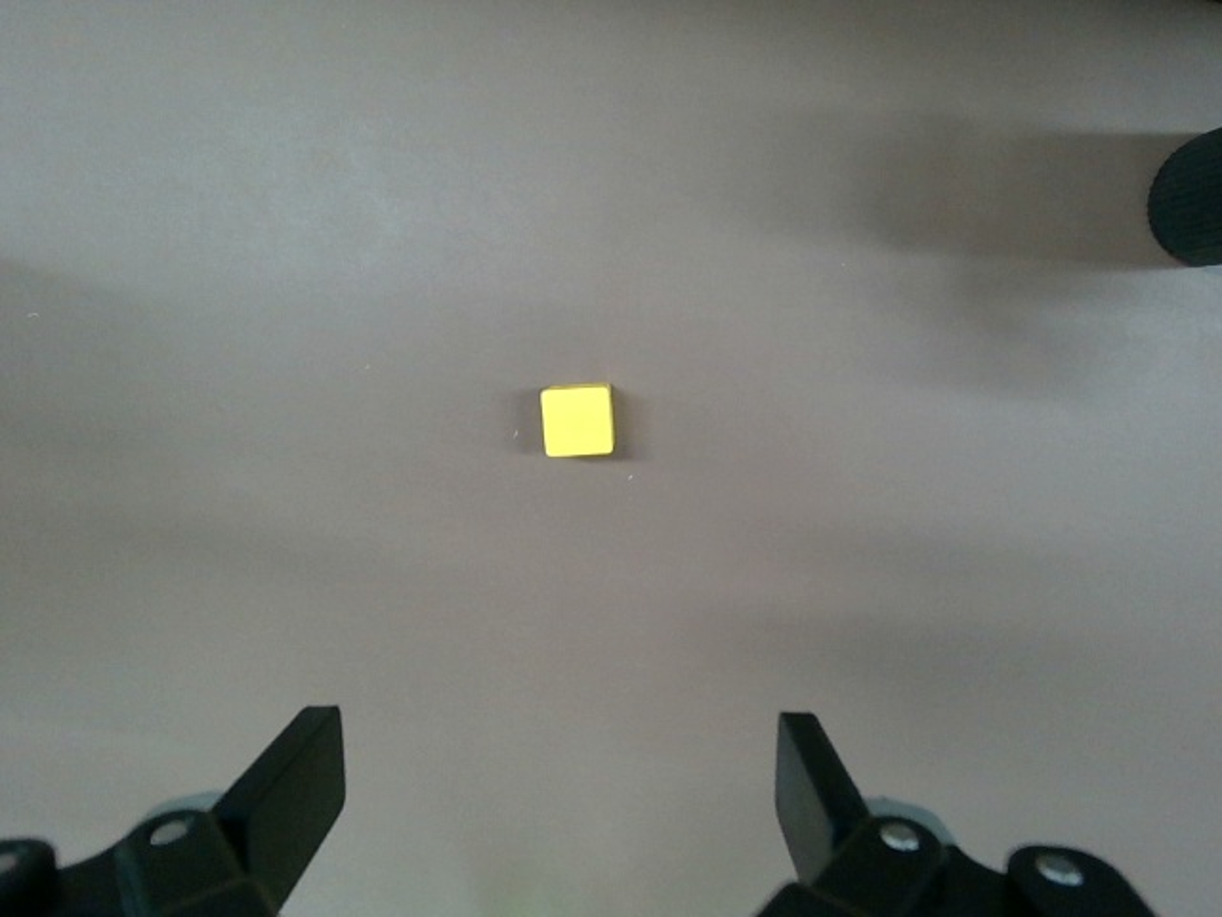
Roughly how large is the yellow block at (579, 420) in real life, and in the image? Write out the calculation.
True span ~ 5.0 cm
Edge pixels: (542, 423), (611, 418)
Span in pixels = sqrt((611 - 542)**2 + (423 - 418)**2) = 69 px
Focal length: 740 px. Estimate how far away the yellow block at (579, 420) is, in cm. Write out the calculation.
Distance from the camera = focal length * true span / span in pixels = 740 * 5.0 / 69 = 53.6 cm
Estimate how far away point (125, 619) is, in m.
0.64
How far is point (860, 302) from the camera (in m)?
0.57
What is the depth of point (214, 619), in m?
0.64
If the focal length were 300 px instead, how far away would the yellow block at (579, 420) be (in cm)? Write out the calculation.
Distance from the camera = focal length * true span / span in pixels = 300 * 5.0 / 69 = 21.7 cm
